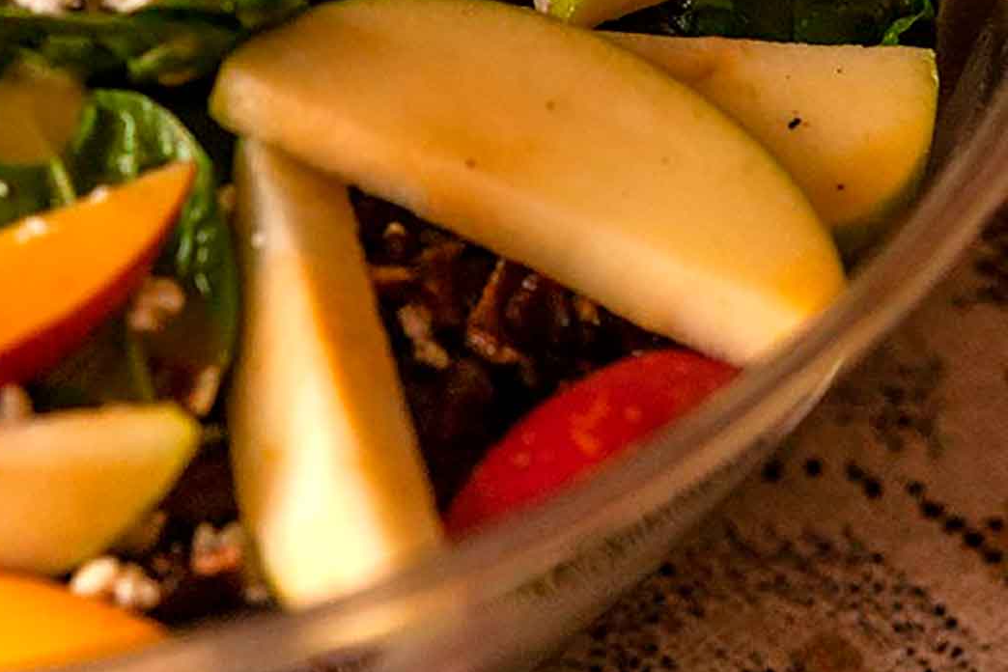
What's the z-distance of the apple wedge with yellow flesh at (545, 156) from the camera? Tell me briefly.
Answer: Estimated at 13.5 inches.
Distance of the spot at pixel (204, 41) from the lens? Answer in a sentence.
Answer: I'd say 13.6 inches.
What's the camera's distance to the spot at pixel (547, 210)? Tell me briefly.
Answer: Roughly 13.3 inches from the viewpoint.
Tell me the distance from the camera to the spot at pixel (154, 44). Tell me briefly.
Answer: 13.6 inches, roughly.
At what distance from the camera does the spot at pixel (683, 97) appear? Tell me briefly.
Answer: Close to 13.8 inches.
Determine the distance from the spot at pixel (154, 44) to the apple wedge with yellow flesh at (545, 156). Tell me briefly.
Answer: ~1.8 inches
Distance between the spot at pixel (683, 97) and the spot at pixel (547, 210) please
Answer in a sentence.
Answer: The distance is about 0.9 inches.
